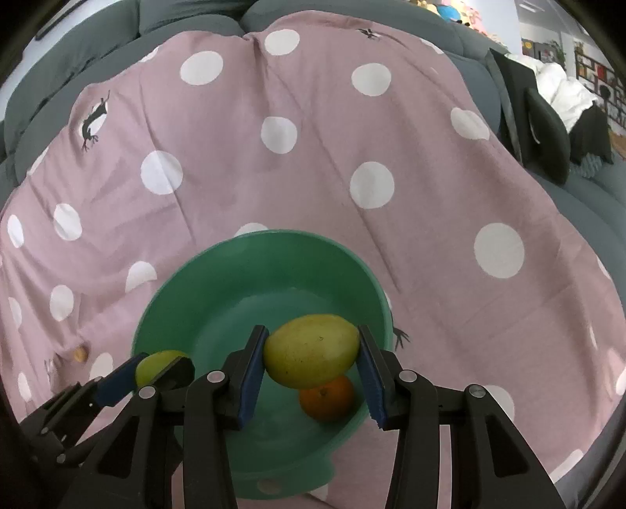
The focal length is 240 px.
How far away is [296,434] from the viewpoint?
0.162 m

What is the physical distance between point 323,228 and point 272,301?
0.138 metres

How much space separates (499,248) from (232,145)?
0.393 meters

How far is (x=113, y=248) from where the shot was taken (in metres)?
0.297

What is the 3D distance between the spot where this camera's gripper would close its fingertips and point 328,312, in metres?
0.102

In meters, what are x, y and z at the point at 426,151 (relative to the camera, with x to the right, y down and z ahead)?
(0.157, -0.159, 0.276)

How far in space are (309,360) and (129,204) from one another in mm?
360

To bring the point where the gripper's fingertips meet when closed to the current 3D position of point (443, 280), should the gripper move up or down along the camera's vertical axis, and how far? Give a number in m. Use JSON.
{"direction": "up", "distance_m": 0.022}

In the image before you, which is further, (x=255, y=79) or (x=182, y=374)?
(x=255, y=79)

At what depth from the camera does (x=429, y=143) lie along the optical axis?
0.272 m

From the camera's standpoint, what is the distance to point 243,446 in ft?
0.505

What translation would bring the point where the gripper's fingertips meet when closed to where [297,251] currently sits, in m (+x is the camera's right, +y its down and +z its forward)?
(-0.015, -0.052, 0.095)

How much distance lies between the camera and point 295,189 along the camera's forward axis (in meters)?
0.360

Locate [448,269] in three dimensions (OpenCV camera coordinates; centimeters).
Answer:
(16.1, 0.1, 25.2)

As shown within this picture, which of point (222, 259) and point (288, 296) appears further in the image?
point (288, 296)

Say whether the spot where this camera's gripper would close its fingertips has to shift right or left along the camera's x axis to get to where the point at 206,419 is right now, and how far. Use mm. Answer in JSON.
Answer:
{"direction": "left", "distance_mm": 31}

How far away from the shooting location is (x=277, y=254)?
0.234m

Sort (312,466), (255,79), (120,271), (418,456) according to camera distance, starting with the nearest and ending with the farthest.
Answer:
(418,456), (312,466), (255,79), (120,271)

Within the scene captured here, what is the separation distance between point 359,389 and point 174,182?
35.2 centimetres

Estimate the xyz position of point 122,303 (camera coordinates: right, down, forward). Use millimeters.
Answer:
(-285, 52, 278)

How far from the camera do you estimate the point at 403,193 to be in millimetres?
292

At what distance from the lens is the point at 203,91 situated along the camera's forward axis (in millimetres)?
254

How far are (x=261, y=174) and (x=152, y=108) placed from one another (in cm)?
21.2

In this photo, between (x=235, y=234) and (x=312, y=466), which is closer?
(x=312, y=466)

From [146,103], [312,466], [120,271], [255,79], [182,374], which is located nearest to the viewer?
[312,466]

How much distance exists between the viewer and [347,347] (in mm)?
98

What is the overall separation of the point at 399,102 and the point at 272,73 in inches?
8.47
